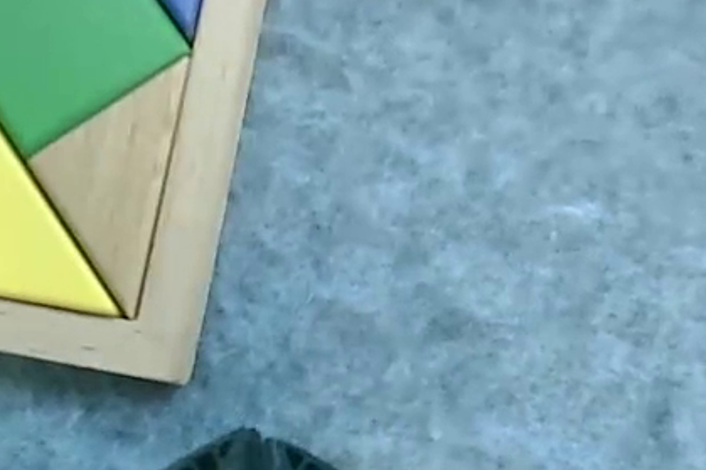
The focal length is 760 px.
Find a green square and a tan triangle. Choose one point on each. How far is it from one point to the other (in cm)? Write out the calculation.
Green square: at (63, 27), depth ~ 13.7 cm
Tan triangle: at (100, 174), depth ~ 13.4 cm
Difference in the image plane ~ 2.8 cm
Depth difference = 13.7 - 13.4 = 0.3 cm
Distance = sqrt(difference in the image plane**2 + depth difference**2) = sqrt(2.8**2 + 0.3**2) = 2.8 cm
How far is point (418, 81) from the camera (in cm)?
14.2
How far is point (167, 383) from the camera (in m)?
0.136
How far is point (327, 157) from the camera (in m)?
0.141
